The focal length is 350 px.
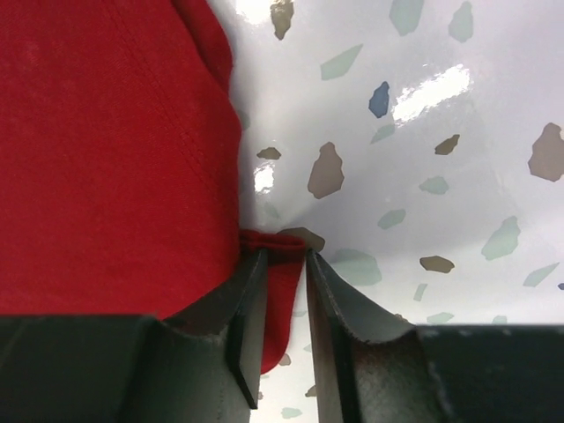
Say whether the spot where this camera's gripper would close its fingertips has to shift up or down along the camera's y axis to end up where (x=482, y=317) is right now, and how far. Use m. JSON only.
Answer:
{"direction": "down", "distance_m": 0.027}

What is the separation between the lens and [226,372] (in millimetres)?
65

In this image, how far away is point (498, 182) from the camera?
0.398ft

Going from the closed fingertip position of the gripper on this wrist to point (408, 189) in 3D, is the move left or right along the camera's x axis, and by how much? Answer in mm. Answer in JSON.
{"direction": "right", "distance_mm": 45}

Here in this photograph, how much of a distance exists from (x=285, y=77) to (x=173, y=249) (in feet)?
0.303

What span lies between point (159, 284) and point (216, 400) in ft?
0.393

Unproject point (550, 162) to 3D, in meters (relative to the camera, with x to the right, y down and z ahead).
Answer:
(0.088, -0.018, 0.115)

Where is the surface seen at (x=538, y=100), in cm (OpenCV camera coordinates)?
(7.7, -3.6, 10.6)

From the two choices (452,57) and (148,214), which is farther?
(148,214)

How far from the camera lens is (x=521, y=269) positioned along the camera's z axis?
0.454ft

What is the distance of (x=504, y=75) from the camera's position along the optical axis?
0.104 meters

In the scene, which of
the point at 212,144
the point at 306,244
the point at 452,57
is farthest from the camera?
the point at 306,244

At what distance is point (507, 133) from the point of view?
4.42 inches

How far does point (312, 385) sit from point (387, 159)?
144 mm

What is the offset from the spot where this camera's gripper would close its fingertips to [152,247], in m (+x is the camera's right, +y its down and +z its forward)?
(-0.062, -0.004, 0.011)

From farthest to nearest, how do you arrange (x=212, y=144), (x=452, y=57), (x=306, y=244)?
1. (x=306, y=244)
2. (x=212, y=144)
3. (x=452, y=57)

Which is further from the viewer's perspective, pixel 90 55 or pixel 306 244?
pixel 306 244

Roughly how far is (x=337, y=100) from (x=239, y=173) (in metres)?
0.046

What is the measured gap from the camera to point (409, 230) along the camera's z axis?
0.448 feet

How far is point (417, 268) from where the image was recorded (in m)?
0.146

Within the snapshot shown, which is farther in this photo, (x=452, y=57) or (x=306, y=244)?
(x=306, y=244)

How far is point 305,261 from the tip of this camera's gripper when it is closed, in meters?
0.009

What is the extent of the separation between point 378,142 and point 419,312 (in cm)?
8.4

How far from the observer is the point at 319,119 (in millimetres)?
119

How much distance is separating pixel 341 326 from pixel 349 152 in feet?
0.233

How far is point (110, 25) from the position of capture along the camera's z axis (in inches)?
4.35

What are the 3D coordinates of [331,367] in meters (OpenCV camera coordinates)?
(0.009, 0.033, 0.075)
